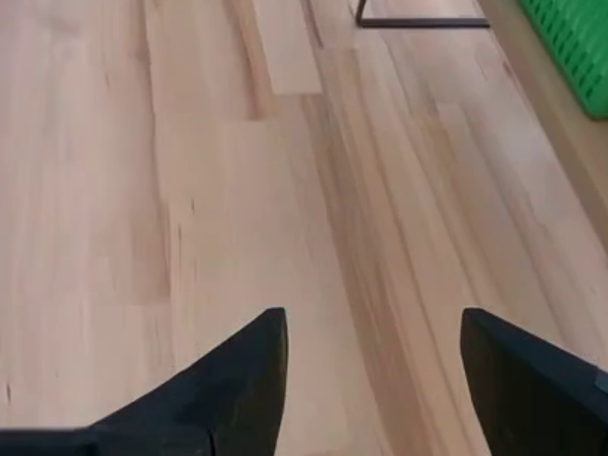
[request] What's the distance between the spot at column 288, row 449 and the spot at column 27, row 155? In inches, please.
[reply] Roughly 10.0 inches
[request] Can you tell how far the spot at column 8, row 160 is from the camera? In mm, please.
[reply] Roughly 337 millimeters
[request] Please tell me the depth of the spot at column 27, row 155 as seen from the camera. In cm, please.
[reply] Roughly 34.1 centimeters
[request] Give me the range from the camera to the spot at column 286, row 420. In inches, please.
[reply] Roughly 10.9 inches
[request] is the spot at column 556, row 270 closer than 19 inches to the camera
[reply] Yes
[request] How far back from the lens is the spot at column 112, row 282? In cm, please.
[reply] Roughly 30.4 centimeters
